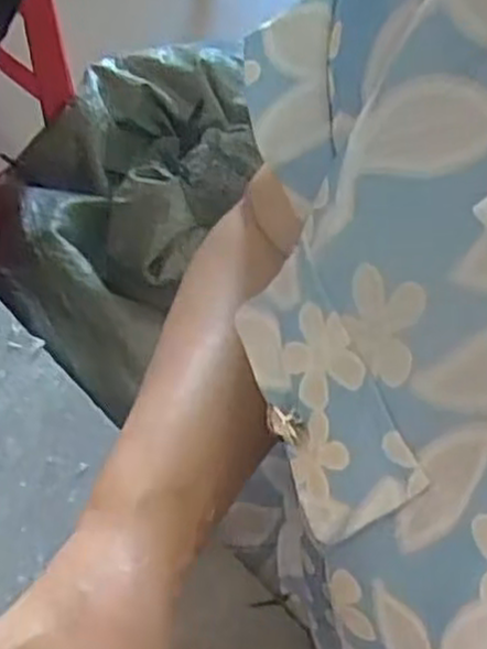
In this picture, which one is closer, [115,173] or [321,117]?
[321,117]

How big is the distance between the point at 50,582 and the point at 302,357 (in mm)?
109

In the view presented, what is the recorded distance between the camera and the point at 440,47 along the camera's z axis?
239mm

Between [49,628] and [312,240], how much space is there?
147mm

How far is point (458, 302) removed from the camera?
243 mm

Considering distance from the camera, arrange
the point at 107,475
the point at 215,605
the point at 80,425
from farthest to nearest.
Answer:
the point at 80,425, the point at 215,605, the point at 107,475

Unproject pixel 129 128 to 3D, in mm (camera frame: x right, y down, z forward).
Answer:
(-161, -275, 1205)

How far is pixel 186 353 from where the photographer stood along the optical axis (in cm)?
35.0

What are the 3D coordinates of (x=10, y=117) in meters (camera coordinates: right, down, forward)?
(-0.368, -0.326, 1.339)

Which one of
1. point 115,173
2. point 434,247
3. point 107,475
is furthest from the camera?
point 115,173

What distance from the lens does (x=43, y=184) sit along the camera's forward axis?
1.19 metres

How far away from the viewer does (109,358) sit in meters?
1.05

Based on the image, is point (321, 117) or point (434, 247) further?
point (321, 117)

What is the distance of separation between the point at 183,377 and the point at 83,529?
83 mm

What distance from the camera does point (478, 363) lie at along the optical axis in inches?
9.31

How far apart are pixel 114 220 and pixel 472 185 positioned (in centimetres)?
90.0

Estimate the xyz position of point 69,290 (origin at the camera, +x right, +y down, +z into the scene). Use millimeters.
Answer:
(-220, -43, 1070)

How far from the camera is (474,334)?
0.24 m

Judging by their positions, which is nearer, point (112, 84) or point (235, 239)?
point (235, 239)

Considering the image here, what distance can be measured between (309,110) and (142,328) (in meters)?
0.76

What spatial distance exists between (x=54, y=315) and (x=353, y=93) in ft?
2.68

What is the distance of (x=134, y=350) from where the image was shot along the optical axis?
3.420 ft

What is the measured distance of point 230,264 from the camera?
0.40 meters
